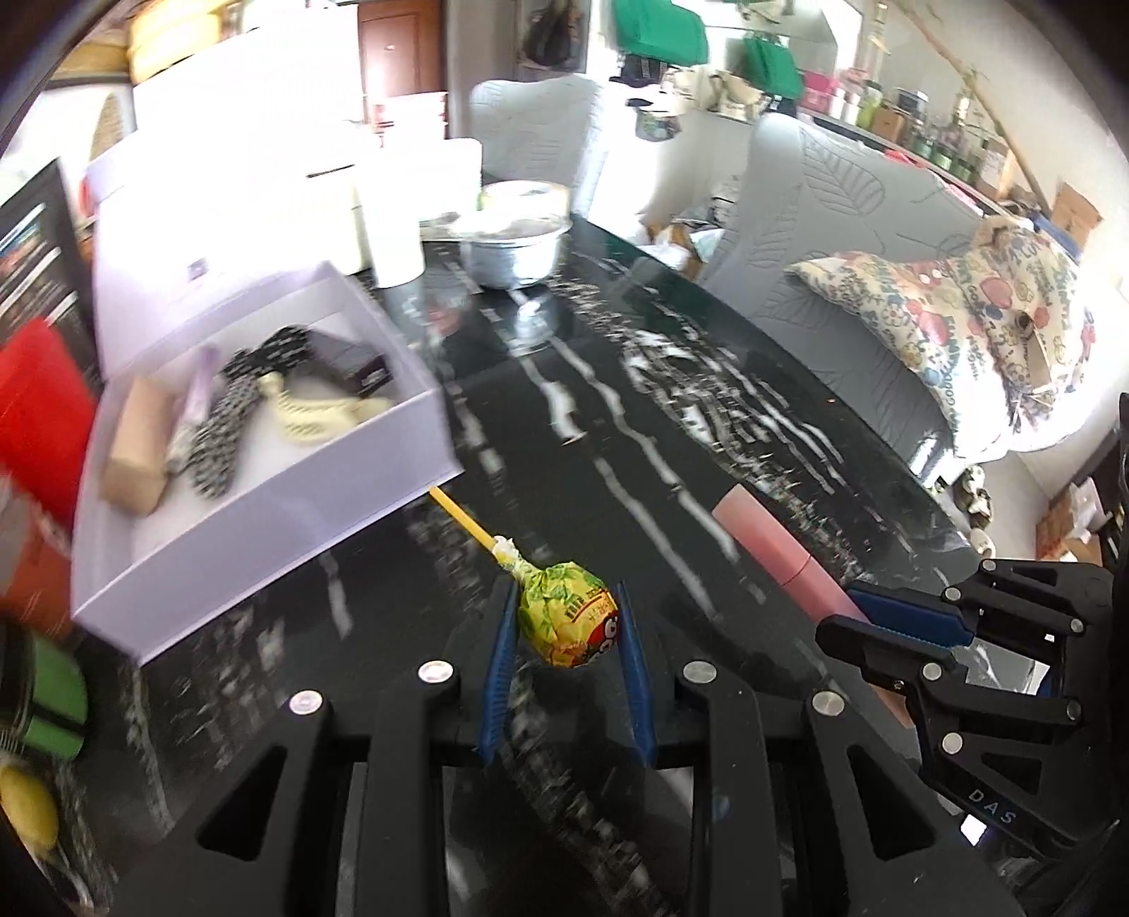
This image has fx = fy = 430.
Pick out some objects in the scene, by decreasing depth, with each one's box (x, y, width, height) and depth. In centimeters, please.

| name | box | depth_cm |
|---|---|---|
| gray chair | [469, 75, 143, 140] | 52.7 |
| gray chair | [699, 114, 281, 369] | 37.6 |
| metal pot | [459, 220, 112, 70] | 31.1 |
| black patterned scrunchie | [188, 326, 124, 173] | 18.5 |

